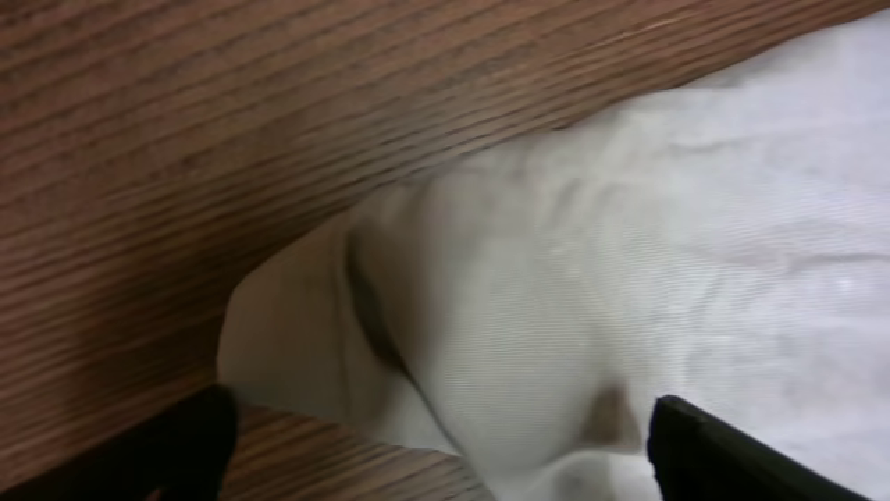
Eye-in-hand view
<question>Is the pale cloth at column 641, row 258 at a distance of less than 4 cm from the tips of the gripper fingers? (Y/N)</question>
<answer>N.</answer>
